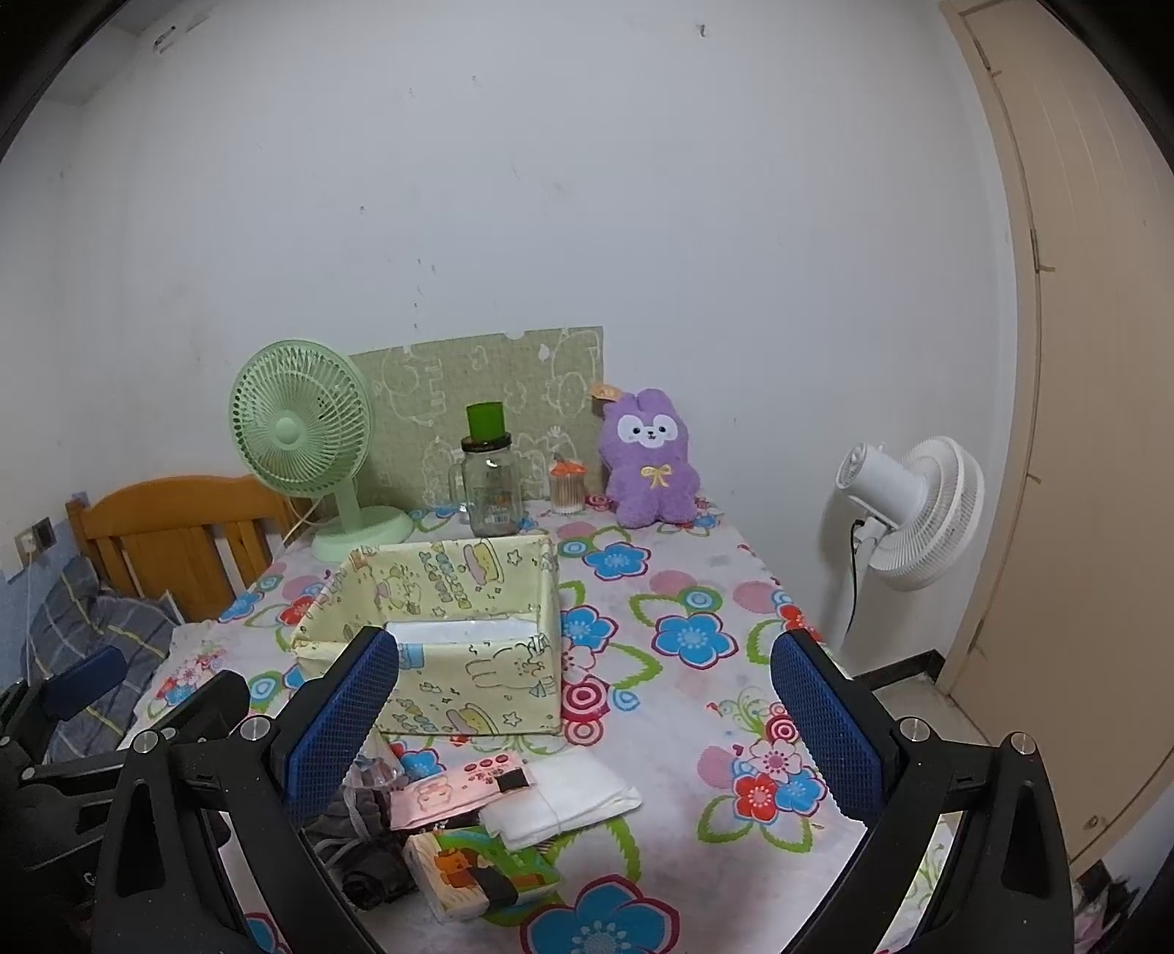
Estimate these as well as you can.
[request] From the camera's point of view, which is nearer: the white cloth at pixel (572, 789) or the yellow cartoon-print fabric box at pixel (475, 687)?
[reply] the white cloth
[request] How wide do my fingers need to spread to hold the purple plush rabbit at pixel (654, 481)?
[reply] My estimate is 12.0 centimetres.
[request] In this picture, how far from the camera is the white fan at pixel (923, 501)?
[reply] The depth is 60.8 centimetres.
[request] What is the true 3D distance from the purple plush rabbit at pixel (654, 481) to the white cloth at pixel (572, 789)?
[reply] That's roughly 45.7 centimetres.
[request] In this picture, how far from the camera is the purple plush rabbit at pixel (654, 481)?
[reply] Its depth is about 62.8 centimetres.
